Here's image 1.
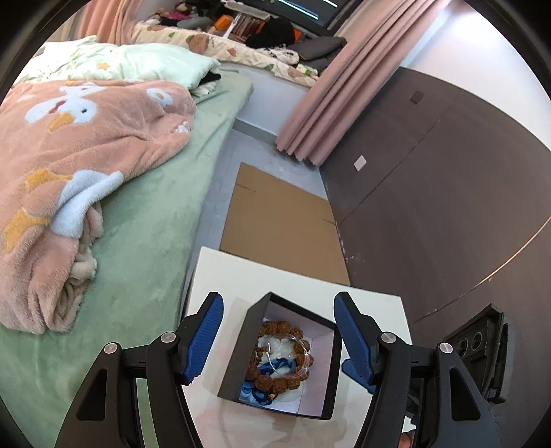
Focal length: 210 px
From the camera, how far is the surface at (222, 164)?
114.1 cm

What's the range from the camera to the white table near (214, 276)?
25.2 cm

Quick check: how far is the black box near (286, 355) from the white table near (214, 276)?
12.9 cm

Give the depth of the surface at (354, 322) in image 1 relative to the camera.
8.4 cm

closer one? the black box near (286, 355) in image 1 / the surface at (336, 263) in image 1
The black box near (286, 355) in image 1

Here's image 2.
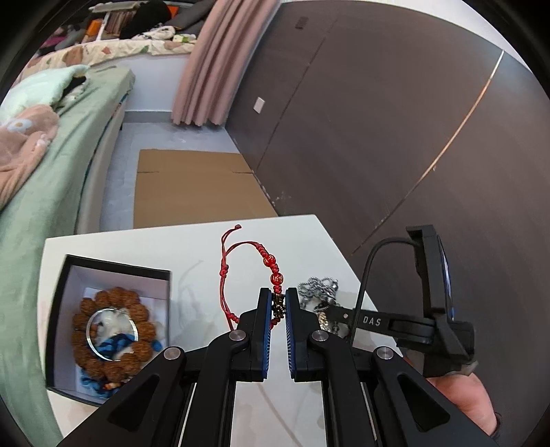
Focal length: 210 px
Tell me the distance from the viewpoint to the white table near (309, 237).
34.2 cm

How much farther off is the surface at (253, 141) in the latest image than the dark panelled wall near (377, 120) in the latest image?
62.2 cm

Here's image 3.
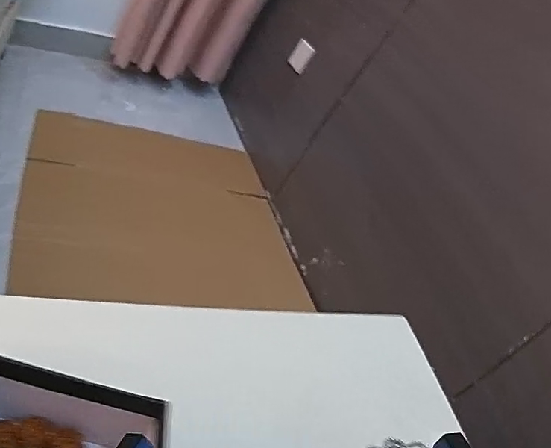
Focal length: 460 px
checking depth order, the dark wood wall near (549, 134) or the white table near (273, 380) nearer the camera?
The white table

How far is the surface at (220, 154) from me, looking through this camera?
139.7 cm

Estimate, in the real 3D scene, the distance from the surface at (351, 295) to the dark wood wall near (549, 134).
53.2 cm

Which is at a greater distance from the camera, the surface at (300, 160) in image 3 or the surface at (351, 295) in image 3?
The surface at (300, 160) in image 3

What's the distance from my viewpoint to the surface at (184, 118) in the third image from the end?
38.2 cm

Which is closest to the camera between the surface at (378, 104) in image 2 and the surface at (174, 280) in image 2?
The surface at (174, 280) in image 2

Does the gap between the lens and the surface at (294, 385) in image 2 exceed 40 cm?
No

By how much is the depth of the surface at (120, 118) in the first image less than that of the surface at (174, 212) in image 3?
84.1 cm

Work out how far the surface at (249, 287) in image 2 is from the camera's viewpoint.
24.3 cm

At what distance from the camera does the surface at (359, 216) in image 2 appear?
68.7 cm

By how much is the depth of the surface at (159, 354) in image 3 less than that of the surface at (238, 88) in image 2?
101.8 cm

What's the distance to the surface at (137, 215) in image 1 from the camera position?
24.2 cm

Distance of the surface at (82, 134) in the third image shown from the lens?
114.9 cm

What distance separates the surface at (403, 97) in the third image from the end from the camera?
95.3 cm

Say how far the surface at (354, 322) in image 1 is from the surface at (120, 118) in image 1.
42.0 cm

